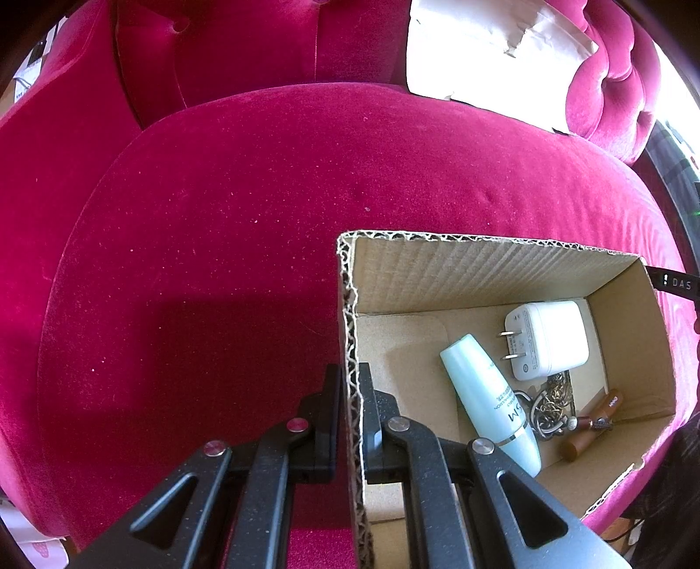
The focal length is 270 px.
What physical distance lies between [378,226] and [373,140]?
0.308 ft

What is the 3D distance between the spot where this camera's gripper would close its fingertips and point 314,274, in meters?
0.055

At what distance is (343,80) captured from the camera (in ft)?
0.853

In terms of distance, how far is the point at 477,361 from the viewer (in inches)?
4.51

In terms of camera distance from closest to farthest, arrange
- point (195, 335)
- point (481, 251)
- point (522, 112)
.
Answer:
point (481, 251) < point (195, 335) < point (522, 112)

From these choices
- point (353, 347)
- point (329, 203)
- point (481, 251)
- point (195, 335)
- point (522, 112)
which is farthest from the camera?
point (522, 112)

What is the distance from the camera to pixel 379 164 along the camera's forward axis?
0.599 feet

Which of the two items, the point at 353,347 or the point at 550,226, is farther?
the point at 550,226

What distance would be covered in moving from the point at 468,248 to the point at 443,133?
0.617 feet

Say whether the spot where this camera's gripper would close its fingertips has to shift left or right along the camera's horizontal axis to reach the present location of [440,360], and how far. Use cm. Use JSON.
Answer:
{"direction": "right", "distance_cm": 4.8}

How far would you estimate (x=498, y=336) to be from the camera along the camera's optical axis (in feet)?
0.441

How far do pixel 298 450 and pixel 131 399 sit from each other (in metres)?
0.119

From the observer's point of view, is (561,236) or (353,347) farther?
(561,236)

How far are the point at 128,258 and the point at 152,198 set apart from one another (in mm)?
59

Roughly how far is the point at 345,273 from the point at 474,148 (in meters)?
0.221

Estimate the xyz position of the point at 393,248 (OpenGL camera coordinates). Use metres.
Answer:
(0.016, 0.018, -0.090)

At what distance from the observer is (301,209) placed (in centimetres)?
16.3

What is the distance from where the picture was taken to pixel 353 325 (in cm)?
7.2

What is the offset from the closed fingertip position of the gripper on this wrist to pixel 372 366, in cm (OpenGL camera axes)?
(1.3, 0.4, 0.1)

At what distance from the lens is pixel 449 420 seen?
0.120 meters

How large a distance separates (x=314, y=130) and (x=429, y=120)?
11.6 cm

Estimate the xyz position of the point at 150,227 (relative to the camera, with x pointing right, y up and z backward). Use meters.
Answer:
(-0.145, 0.055, -0.154)

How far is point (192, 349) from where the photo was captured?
0.126 m

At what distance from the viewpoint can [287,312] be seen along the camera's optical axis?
0.449 feet

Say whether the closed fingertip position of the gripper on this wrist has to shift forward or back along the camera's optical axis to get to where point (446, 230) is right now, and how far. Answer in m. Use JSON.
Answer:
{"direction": "forward", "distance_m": 0.033}

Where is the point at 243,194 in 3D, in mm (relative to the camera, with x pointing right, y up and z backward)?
(-72, 75, -166)

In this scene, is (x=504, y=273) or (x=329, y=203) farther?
(x=329, y=203)
